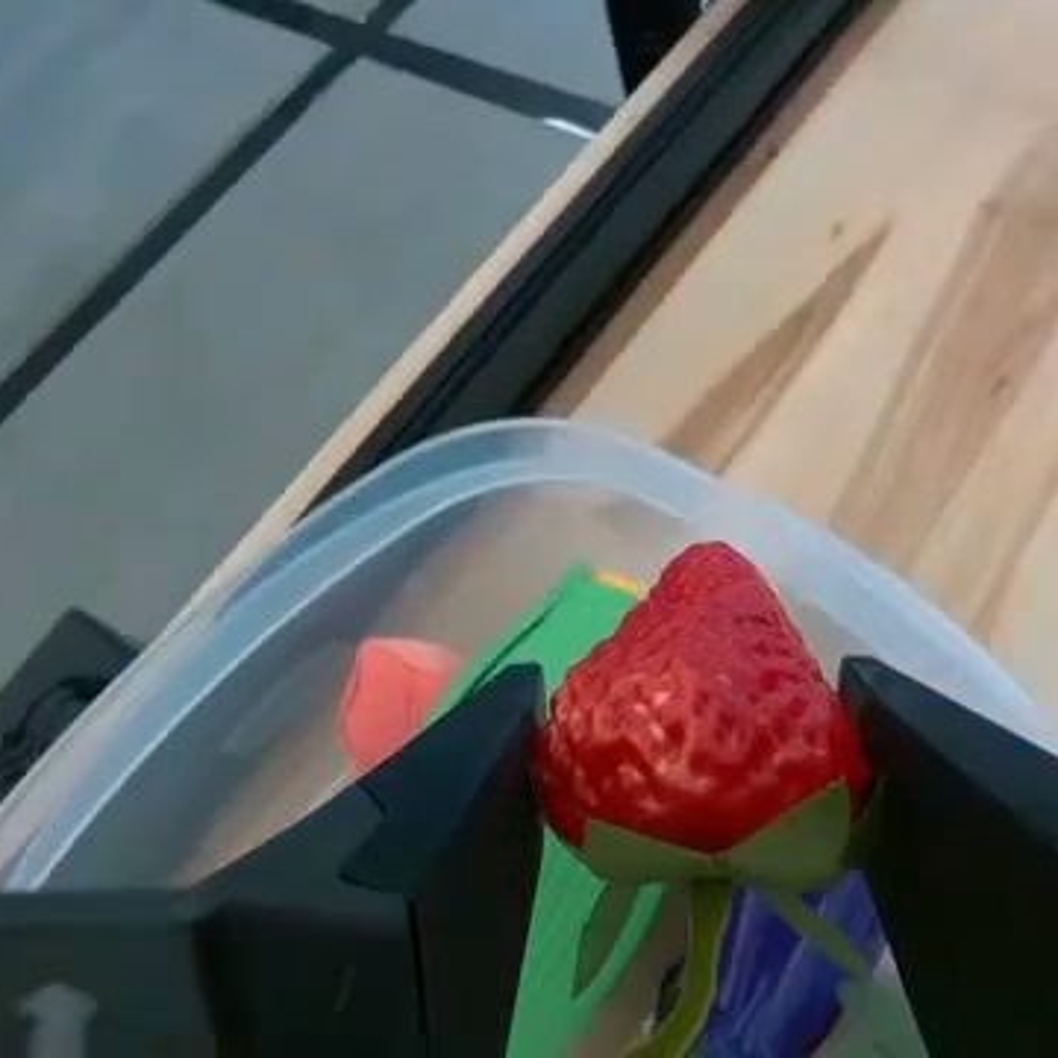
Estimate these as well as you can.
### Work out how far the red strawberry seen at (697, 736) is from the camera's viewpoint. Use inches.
3.2in

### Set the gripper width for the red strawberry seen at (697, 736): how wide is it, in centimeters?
2.8cm

